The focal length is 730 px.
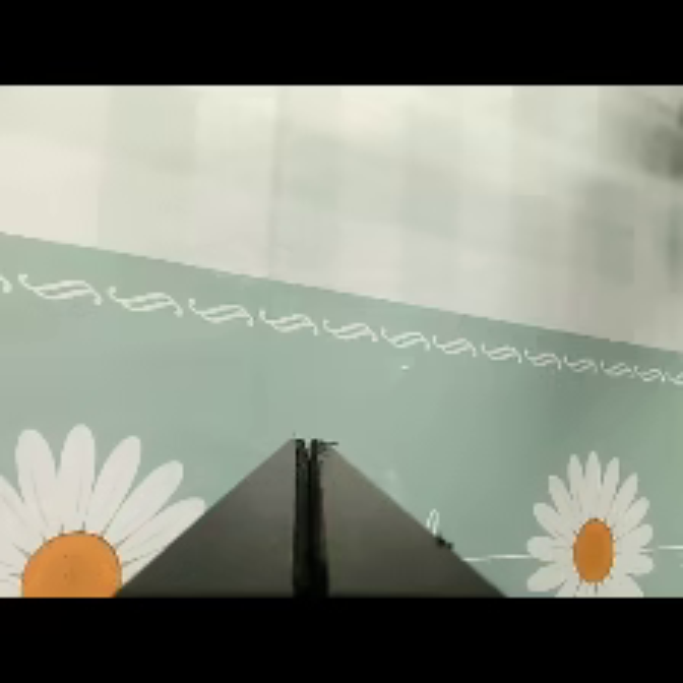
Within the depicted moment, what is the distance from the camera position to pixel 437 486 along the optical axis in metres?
0.387

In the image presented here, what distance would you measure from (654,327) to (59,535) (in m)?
0.401

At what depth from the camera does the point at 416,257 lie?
389 millimetres

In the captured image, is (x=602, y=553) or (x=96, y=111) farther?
(x=602, y=553)

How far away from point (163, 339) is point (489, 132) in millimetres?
234

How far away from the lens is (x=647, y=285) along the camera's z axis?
49.6cm

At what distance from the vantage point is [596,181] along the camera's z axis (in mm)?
472

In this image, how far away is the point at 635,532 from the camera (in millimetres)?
472

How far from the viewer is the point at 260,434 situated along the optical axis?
1.093ft

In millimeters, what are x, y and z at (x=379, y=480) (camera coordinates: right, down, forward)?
(31, 64, 367)

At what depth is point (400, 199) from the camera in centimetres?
38.5

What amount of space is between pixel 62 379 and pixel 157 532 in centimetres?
7.4

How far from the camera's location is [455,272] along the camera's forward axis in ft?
1.322

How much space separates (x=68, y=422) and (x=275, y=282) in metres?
0.113

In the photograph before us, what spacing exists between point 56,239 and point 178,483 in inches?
4.40

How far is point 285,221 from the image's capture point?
0.347m

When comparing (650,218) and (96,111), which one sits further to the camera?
(650,218)

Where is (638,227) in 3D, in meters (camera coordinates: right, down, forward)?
(0.216, -0.085, 0.494)

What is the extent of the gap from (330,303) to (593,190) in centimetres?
21.9

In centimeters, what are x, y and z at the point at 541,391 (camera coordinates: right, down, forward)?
(13.2, 2.3, 43.4)
